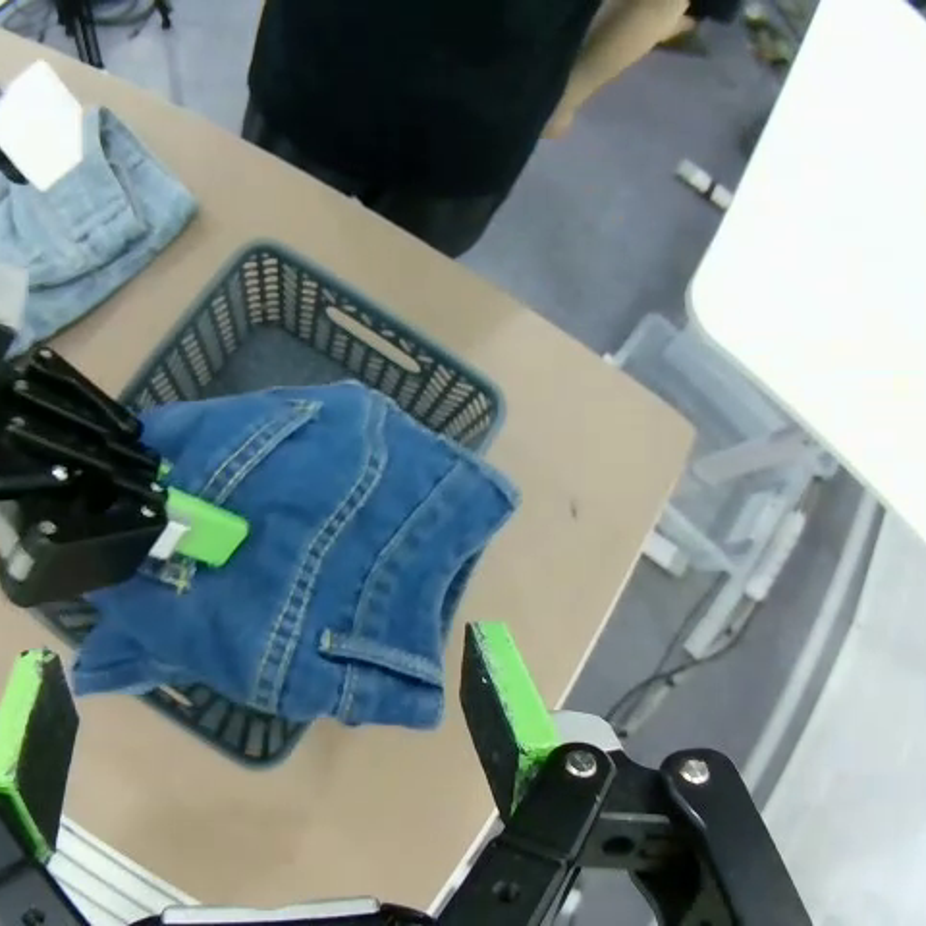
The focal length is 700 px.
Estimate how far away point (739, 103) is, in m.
1.887
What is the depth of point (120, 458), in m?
0.242
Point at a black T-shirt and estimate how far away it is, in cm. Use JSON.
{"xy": [427, 95], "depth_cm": 60.0}
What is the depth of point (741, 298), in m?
0.680
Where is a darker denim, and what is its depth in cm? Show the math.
Pixel: (325, 622)
Opposite edges: (278, 714), (321, 387)
Apparent span = sqrt((321 - 278)**2 + (714 - 387)**2) = 330 px
Actual span ~ 14.7 cm
Distance from the camera = focal length * actual span / apparent span = 700 * 14.7 / 330 = 31.2 cm
